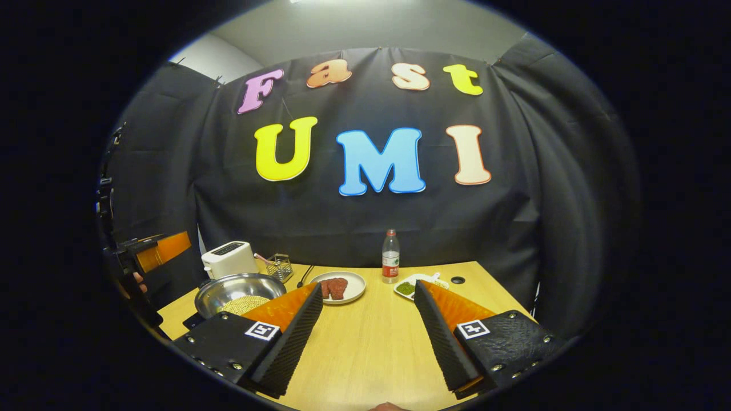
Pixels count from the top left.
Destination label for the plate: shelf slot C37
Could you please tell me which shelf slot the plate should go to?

Shelf slot C37

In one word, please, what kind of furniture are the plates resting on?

Table

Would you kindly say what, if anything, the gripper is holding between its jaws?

The gripper is not holding anything.

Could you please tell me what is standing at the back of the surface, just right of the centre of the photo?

It is a clear plastic bottle with a red and white label.

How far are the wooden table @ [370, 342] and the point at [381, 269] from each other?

0.407 metres

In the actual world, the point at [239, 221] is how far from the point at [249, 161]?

0.344 metres

